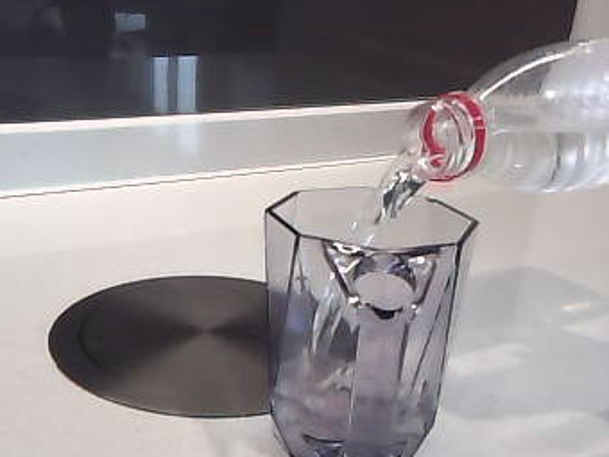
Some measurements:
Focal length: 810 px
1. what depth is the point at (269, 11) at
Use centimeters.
about 75.1cm
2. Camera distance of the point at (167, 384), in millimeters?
about 387mm
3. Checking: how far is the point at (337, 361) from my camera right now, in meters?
about 0.310m
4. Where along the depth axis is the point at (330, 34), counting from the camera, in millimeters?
about 794mm
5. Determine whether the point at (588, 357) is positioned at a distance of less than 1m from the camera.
yes
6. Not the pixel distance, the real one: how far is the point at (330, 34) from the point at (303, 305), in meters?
about 0.531m
